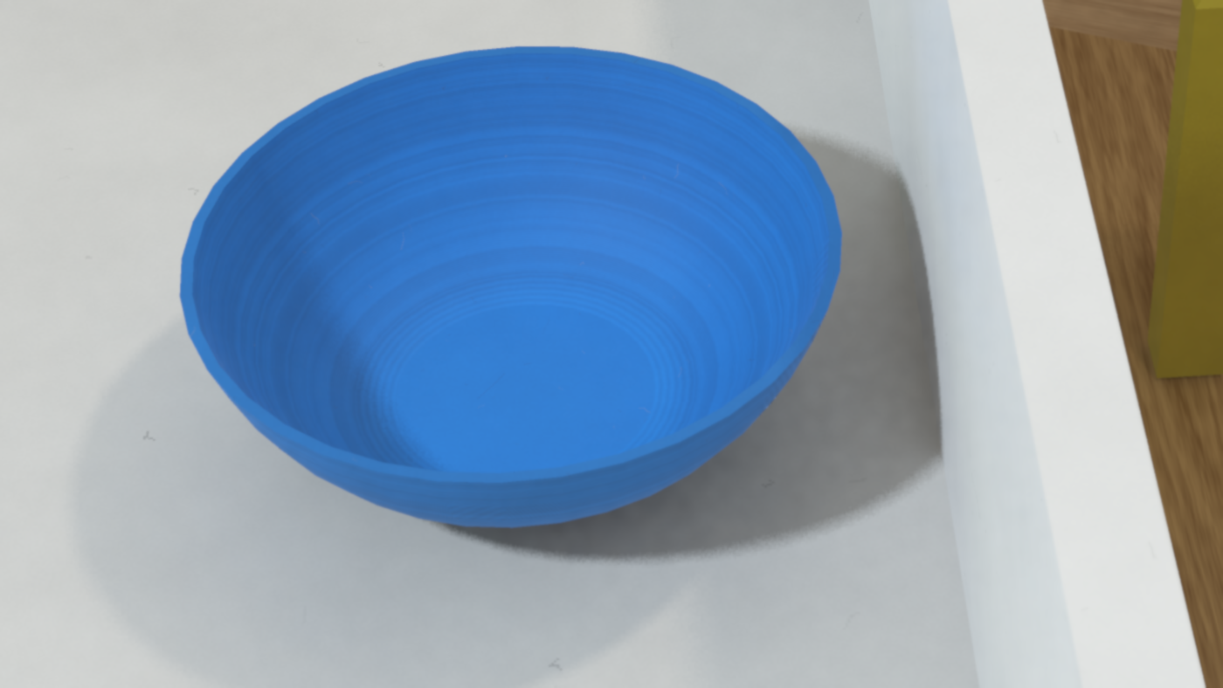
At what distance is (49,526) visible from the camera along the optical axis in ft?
2.226

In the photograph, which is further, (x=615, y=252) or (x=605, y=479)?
(x=615, y=252)

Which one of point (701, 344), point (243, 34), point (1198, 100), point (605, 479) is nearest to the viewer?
point (605, 479)

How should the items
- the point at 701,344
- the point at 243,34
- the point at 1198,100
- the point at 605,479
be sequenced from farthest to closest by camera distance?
the point at 1198,100
the point at 243,34
the point at 701,344
the point at 605,479

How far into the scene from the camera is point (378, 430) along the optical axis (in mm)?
689

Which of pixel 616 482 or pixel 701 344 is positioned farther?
pixel 701 344

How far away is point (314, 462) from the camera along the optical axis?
626 millimetres

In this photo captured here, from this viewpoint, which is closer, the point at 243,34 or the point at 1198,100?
the point at 243,34

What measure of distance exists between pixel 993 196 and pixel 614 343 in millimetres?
171

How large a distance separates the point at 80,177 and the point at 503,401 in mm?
156

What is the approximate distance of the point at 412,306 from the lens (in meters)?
0.720

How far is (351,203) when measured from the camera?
0.718 meters

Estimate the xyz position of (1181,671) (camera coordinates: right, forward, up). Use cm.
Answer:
(9.5, 46.7, -5.4)

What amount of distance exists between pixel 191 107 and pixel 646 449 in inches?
9.46

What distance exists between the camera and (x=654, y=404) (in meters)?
0.692

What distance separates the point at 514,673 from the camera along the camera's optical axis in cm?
63.6

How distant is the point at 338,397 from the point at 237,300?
0.115ft

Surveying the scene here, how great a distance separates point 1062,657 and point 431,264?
27.9 cm

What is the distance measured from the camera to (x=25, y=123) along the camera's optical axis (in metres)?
0.796

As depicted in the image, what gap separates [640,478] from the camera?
62.2 cm

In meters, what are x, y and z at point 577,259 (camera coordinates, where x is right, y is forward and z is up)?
(-0.009, 0.727, 0.022)

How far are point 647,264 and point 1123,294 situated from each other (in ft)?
4.586

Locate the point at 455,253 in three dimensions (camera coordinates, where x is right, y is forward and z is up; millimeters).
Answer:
(-40, 727, 23)
